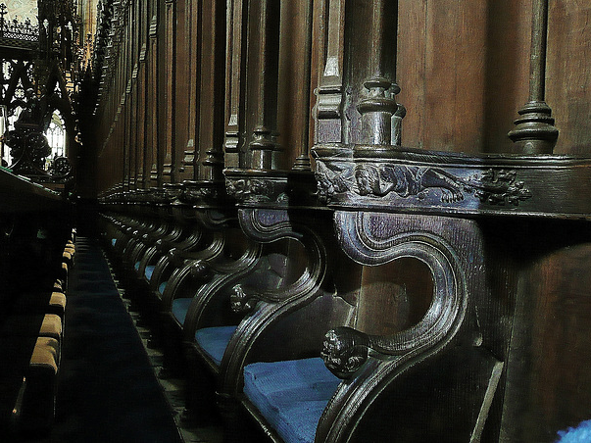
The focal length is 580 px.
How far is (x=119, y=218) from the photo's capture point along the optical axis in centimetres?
742

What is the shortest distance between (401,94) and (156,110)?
353 centimetres

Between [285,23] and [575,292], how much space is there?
1.87 meters

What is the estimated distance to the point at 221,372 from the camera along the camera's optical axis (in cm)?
165

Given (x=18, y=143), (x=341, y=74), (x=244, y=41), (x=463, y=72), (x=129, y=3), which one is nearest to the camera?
(x=463, y=72)

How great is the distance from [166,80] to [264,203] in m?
2.80

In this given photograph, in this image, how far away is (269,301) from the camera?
5.58ft

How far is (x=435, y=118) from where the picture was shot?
4.12 feet

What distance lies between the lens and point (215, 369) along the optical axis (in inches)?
71.9

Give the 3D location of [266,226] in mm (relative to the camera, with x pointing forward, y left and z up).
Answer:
(1858, 95, -17)

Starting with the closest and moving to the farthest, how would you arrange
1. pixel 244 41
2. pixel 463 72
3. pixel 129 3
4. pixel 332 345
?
pixel 332 345 → pixel 463 72 → pixel 244 41 → pixel 129 3

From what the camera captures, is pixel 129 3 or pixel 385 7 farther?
pixel 129 3

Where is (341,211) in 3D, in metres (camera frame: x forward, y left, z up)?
(1.02, -0.08, 0.02)

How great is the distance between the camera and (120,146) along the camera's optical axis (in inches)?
348

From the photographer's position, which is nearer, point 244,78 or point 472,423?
point 472,423

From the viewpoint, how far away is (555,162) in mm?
919

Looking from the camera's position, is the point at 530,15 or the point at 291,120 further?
the point at 291,120

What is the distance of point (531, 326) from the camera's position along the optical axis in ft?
3.38

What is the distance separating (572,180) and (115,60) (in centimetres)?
979

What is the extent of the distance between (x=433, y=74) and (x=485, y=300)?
54 cm

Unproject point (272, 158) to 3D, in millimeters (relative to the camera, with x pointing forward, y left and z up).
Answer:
(2095, 82, 230)

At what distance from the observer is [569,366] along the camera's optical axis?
0.96 m

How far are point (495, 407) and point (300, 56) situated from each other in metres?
1.72
